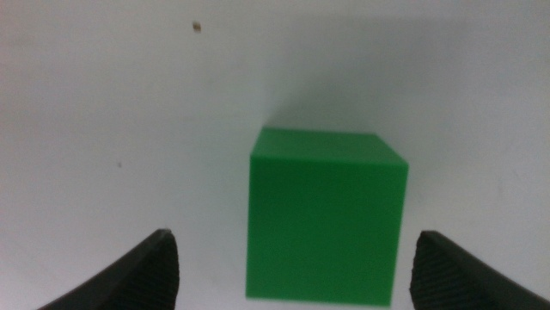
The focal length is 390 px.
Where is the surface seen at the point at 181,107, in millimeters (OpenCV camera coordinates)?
(-40, -20, 166)

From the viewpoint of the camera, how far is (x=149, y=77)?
0.163 metres

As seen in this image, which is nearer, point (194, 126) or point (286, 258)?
point (286, 258)

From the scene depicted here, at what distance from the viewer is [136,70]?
0.533 feet

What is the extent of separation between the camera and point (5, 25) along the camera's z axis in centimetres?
16.0

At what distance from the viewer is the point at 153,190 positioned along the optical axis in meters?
0.175

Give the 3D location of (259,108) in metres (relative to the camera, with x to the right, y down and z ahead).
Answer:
(-0.007, -0.020, 0.165)

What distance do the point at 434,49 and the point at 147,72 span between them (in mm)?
118

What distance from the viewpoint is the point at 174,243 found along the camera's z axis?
112 millimetres

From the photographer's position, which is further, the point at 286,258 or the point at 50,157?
the point at 50,157

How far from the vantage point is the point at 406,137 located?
0.544 feet

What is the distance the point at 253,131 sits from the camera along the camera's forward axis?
167 mm

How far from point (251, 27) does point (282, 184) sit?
7.2 centimetres

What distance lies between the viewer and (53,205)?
17.8cm

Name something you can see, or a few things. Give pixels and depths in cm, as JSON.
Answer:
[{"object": "green cube", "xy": [326, 214], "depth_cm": 12.2}]

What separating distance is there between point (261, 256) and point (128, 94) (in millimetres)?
91

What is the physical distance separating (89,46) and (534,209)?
0.664 ft
